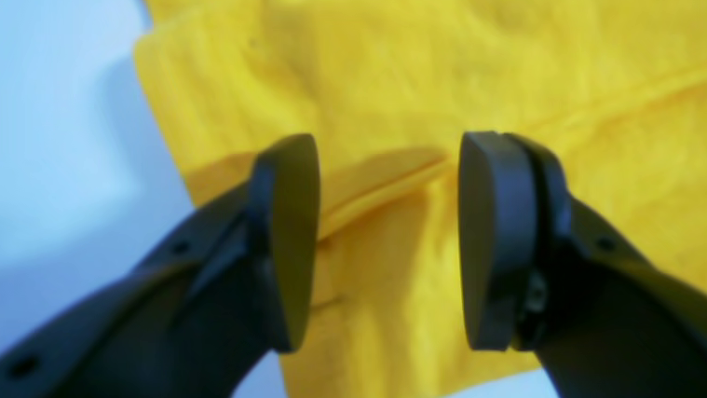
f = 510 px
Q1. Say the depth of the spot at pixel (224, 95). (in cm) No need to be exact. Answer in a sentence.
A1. The depth is 14 cm.

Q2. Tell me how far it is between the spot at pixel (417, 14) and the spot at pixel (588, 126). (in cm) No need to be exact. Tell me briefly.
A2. Best guess: 5 cm.

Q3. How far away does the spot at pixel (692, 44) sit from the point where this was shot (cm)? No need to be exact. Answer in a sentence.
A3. It's roughly 11 cm from the lens.

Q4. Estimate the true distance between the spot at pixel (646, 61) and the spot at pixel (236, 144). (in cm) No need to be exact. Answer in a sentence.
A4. They're about 11 cm apart.

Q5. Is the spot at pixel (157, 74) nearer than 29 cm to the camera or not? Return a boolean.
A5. True

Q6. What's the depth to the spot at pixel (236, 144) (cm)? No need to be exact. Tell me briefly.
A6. Around 14 cm.

